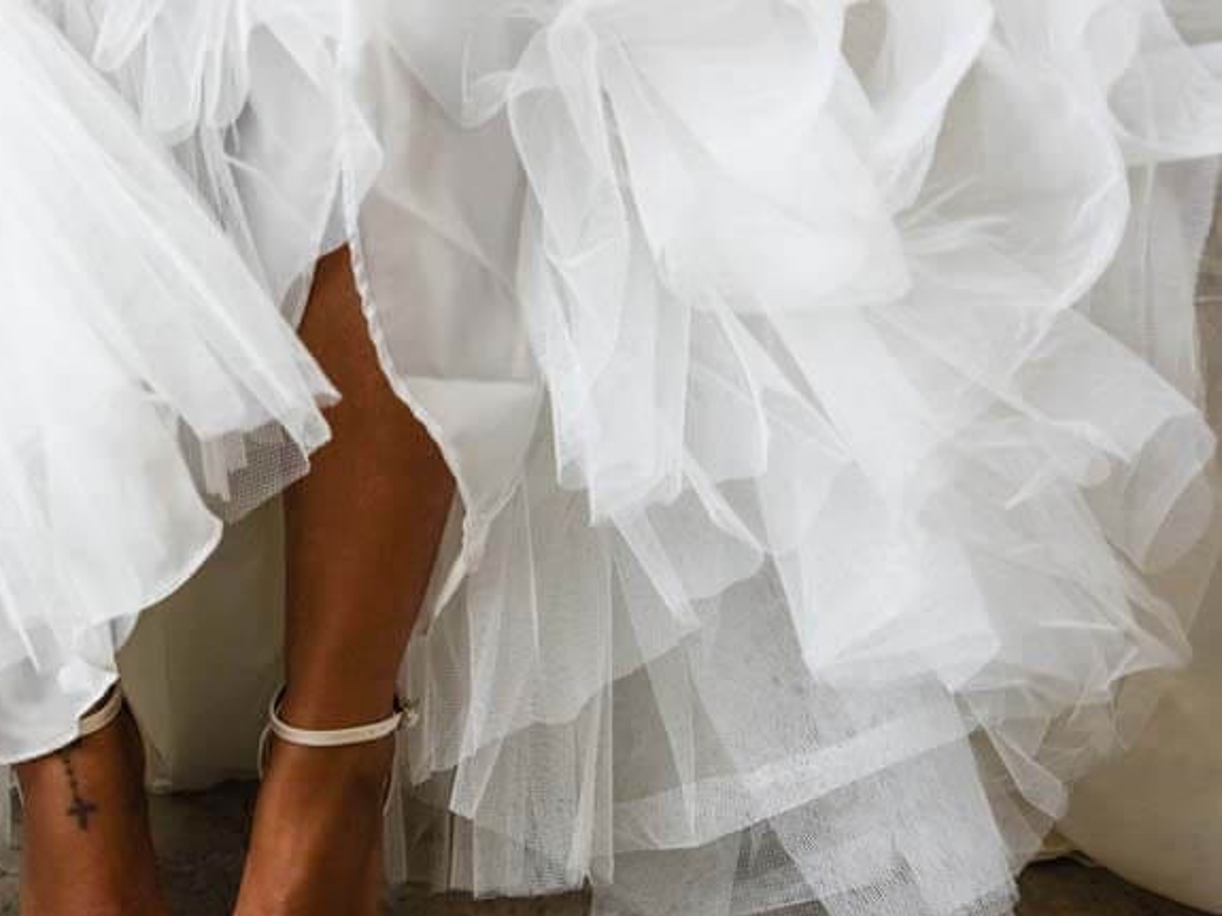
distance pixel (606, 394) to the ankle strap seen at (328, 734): 21.9 cm
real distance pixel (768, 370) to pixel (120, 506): 27.4 cm
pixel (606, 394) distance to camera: 106.9 cm
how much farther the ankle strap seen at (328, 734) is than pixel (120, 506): 17.4 cm
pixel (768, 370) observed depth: 106.5 cm
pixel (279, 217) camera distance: 108.2 cm
